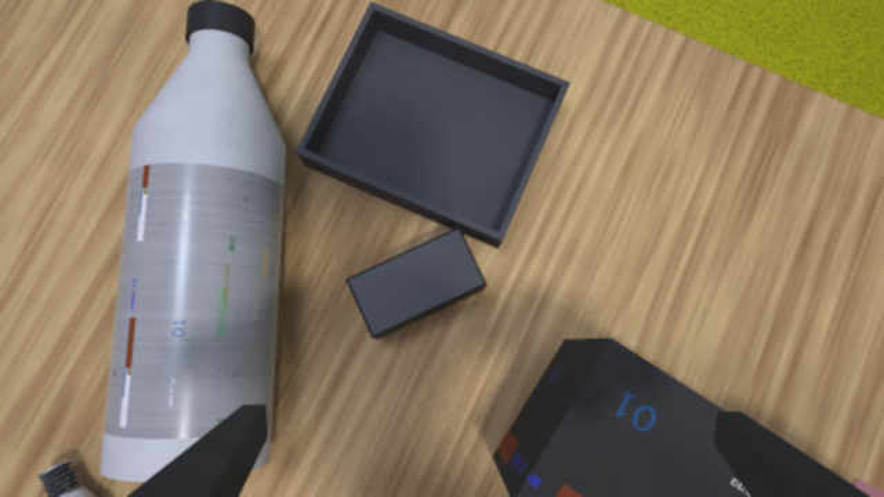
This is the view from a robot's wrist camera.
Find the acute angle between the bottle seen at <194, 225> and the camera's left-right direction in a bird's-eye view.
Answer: 90°
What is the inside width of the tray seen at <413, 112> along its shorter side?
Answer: 7.8 cm
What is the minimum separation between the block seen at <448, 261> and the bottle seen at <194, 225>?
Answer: 3.0 cm
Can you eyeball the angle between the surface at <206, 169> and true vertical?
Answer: 71°
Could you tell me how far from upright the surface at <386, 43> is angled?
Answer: 89°
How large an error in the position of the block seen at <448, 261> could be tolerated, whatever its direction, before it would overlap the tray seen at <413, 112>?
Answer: 0.3 cm
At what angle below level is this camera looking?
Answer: 81°
